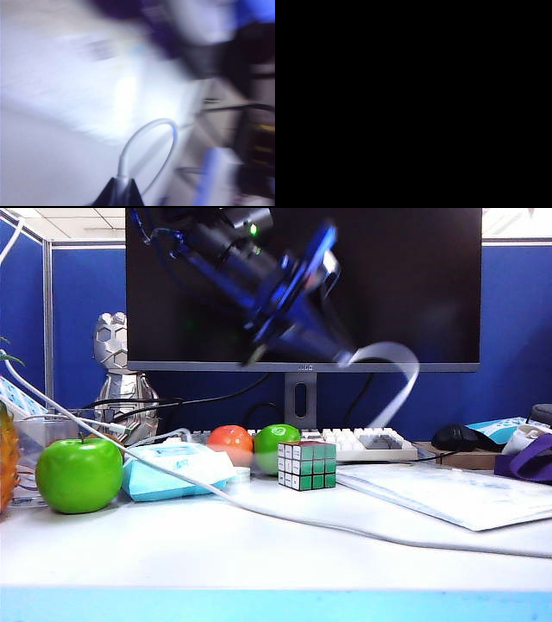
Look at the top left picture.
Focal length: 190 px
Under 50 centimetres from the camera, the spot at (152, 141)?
yep

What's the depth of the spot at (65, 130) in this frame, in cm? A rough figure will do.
24 centimetres

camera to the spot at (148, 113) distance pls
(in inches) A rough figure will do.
13 inches

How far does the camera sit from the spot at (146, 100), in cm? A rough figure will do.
34 centimetres

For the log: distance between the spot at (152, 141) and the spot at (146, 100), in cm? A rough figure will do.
7 centimetres

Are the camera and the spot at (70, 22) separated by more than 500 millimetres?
nope

